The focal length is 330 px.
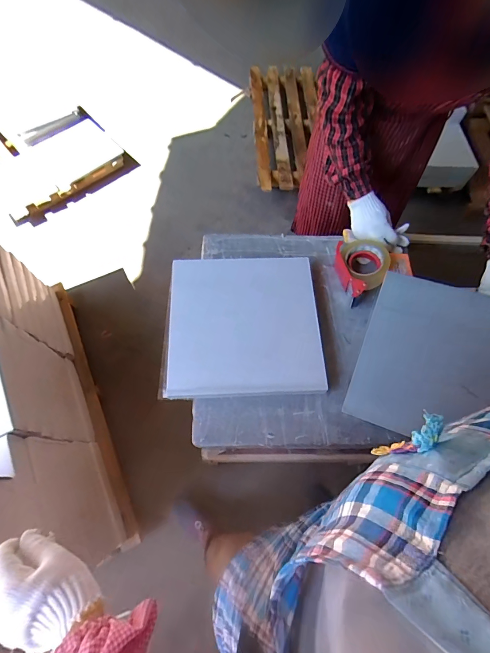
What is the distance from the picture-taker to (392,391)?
26.88 inches

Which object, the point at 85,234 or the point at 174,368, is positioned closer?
the point at 174,368

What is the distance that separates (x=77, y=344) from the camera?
1.27 meters

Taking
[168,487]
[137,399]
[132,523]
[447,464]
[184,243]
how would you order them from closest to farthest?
[447,464] < [132,523] < [168,487] < [137,399] < [184,243]

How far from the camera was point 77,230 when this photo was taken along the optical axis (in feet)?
5.85

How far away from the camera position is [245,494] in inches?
48.28

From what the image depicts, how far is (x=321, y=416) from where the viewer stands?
648mm

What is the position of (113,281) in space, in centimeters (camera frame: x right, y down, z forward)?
(-59.2, -20.5, 149.3)

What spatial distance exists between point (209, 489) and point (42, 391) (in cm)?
66.8

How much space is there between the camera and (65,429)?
0.94m

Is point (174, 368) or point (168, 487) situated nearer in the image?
point (174, 368)

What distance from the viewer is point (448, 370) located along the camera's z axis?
2.230 ft

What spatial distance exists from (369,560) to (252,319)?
1.835 ft

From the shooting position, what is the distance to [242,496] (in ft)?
4.01

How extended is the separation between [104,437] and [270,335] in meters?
0.79

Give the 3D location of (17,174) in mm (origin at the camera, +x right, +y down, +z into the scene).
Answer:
(-1138, -762, 1662)

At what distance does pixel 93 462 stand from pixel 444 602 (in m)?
1.11

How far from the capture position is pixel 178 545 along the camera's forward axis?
1051mm

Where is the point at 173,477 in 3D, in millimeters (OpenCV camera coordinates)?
(-257, 541, 1187)

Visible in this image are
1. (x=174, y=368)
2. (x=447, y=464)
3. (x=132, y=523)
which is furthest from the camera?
(x=132, y=523)

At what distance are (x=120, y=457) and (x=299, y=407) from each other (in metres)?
0.78

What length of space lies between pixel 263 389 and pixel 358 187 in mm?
527

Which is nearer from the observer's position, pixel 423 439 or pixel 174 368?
pixel 423 439
